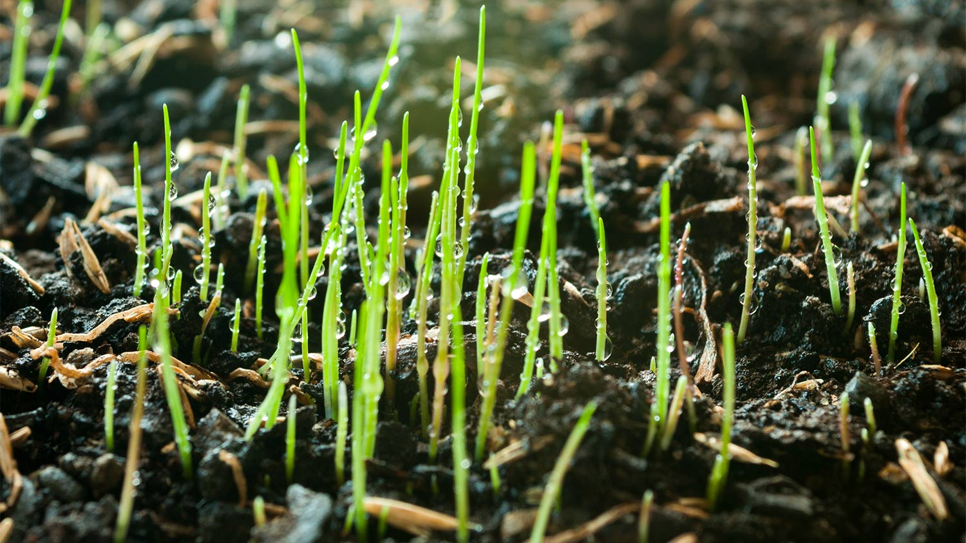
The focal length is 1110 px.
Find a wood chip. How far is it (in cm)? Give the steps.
Position in the image: (411, 516)
Opposite edges: (363, 504), (478, 529)
Apparent size = √((478 - 363)² + (529 - 504)²) = 118 px
Actual size ≈ 1.4 cm
Distance = focal length · actual size / apparent size = 1110 · 1.4 / 118 = 13.2 cm
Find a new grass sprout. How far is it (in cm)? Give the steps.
Position in the image: (506, 298)
Opposite edges: (477, 460), (532, 145)
Apparent size = √((532 - 477)² + (460 - 145)²) = 320 px
Actual size ≈ 3.8 cm
Distance = focal length · actual size / apparent size = 1110 · 3.8 / 320 = 13.2 cm
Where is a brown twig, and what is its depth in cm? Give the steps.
Position in the image: (904, 114)
Opposite edges: (900, 152), (910, 73)
Apparent size = √((910 - 900)² + (152 - 73)²) = 80 px
Actual size ≈ 1.6 cm
Distance = focal length · actual size / apparent size = 1110 · 1.6 / 80 = 22.2 cm
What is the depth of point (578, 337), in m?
0.164
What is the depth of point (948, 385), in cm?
14.8
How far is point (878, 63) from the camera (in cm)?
25.5
